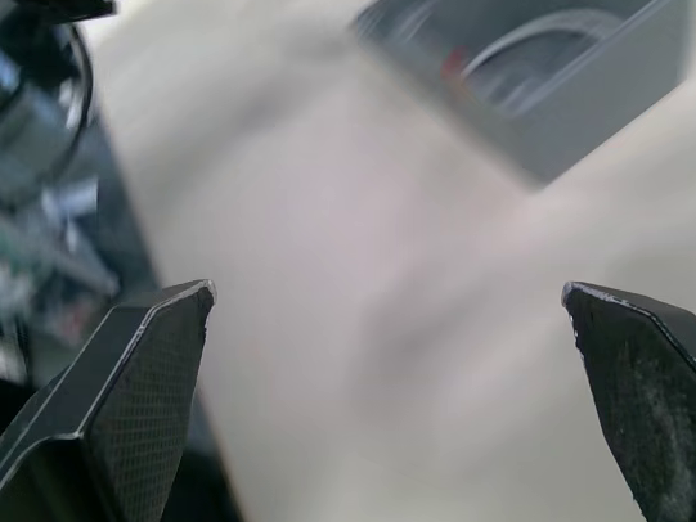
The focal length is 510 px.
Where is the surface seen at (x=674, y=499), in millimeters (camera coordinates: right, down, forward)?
(45, 33, 67)

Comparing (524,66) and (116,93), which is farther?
(116,93)

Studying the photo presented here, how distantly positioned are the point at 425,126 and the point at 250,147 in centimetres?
10.8

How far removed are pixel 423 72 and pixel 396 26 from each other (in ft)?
0.139

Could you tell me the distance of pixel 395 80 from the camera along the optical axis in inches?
10.02

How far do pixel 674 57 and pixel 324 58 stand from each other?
18.4cm

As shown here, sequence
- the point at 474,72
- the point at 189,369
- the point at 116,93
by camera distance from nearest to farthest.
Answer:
the point at 189,369 < the point at 474,72 < the point at 116,93

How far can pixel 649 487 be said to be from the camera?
72 millimetres

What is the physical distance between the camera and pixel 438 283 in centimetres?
18.7

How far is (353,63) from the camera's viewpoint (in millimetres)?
278

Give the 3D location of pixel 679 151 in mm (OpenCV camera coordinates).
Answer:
(113, -37, 167)

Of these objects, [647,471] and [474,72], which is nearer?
[647,471]

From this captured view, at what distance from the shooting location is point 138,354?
0.069 metres

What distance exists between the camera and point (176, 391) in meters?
0.080

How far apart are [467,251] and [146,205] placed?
0.704 feet

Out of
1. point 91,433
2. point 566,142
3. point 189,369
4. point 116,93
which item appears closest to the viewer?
point 91,433

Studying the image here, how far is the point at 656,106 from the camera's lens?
180 mm

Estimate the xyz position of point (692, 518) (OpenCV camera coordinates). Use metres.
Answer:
(0.045, 0.034, 0.063)

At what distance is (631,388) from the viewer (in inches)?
3.04

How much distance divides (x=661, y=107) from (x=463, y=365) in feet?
0.389

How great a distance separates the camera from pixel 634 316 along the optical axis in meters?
0.078

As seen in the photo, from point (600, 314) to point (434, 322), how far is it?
93 millimetres

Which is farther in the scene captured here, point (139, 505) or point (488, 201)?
point (488, 201)
